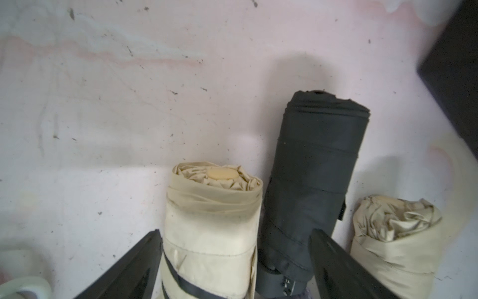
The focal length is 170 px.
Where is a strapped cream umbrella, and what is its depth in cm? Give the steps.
Position in the image: (212, 233)
Edge pixels: (163, 228), (257, 236)
Size in the image = √((257 - 163)² + (236 - 228)²) = 94 px
Physical size ≈ 5.8 cm
Depth = focal length · physical size / size in the image = 170 · 5.8 / 94 = 10.5 cm
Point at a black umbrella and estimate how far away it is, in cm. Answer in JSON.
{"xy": [315, 168], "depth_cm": 11.1}
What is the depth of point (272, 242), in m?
0.12
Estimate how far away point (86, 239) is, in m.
0.12
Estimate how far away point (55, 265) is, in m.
0.12
